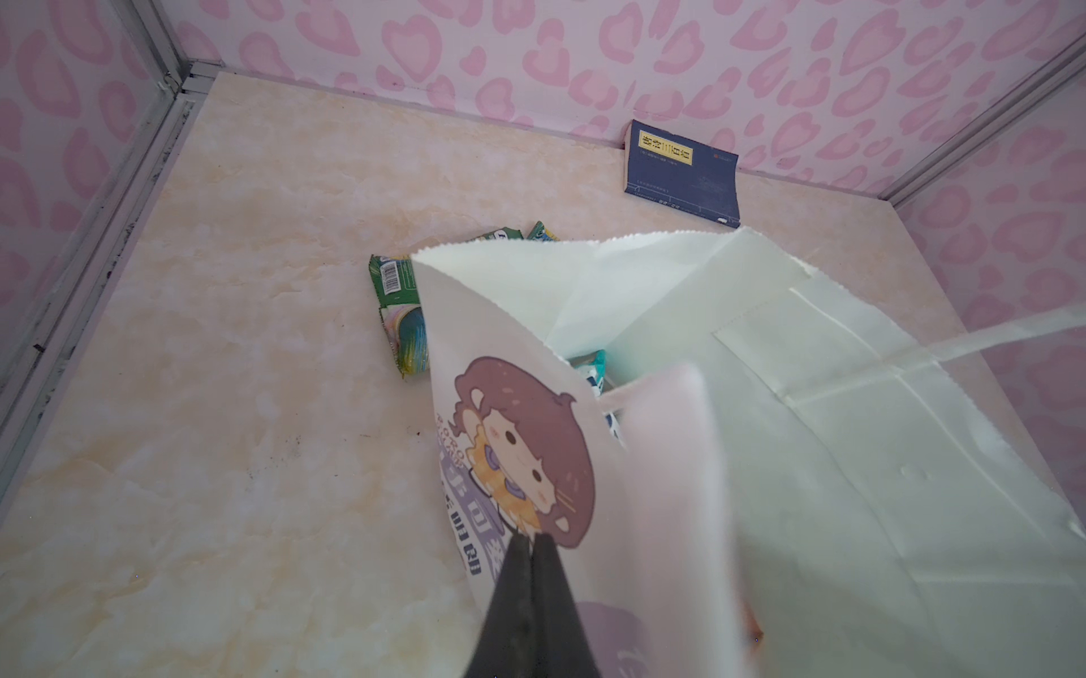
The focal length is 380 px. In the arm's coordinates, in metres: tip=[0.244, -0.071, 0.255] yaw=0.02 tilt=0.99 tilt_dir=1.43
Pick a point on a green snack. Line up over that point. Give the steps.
Green snack: pixel (390, 269)
Going straight down, the gripper lands at: (449, 561)
Error right in the image ≈ -0.083 m
Error up in the image ≈ 0.242 m
Image right, in the arm's axes = (cos(yaw), sin(yaw)) = (cos(0.02), sin(0.02)) = (1.000, 0.020)
Image up, in the arm's axes = (-sin(yaw), cos(yaw)) = (-0.020, 1.000)
Move = error right * image right + error up * image up = -0.083 * (1.000, 0.020) + 0.242 * (-0.020, 1.000) = (-0.088, 0.240) m
Target = tip + move = (0.244, -0.071) + (-0.088, 0.240) = (0.156, 0.169) m
Length of the move = sqrt((-0.088)^2 + 0.240^2) = 0.256 m
Already lined up (within 0.02 m)? 0.256 >= 0.02, so no
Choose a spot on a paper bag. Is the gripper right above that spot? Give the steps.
Paper bag: pixel (914, 552)
Going straight down, the gripper lands at: (449, 561)
Error right in the image ≈ 0.171 m
Error up in the image ≈ 0.002 m
Image right, in the arm's axes = (cos(yaw), sin(yaw)) = (cos(0.02), sin(0.02)) = (1.000, 0.020)
Image up, in the arm's axes = (-sin(yaw), cos(yaw)) = (-0.020, 1.000)
Move = error right * image right + error up * image up = 0.171 * (1.000, 0.020) + 0.002 * (-0.020, 1.000) = (0.171, 0.005) m
Target = tip + move = (0.244, -0.071) + (0.171, 0.005) = (0.415, -0.066) m
Length of the move = sqrt(0.171^2 + 0.005^2) = 0.171 m
Lined up (within 0.02 m)? 0.171 >= 0.02, so no
